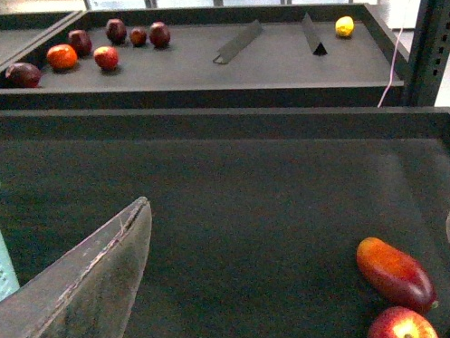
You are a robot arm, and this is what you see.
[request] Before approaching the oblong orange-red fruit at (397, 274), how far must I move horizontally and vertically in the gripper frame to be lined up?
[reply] right by 0.160 metres, then down by 0.329 metres
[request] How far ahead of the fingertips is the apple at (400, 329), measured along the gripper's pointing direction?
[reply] about 0.159 metres
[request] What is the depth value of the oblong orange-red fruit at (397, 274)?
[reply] about 0.473 metres
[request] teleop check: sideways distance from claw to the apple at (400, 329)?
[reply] right by 0.138 metres
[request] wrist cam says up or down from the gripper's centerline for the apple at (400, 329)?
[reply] down
